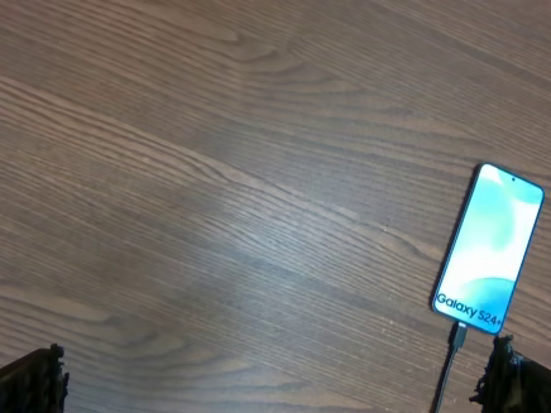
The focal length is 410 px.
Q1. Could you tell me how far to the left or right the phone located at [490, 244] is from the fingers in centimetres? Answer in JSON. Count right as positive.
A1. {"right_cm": 22.3}

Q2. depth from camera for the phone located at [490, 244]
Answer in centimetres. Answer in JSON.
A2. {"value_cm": 39.9}

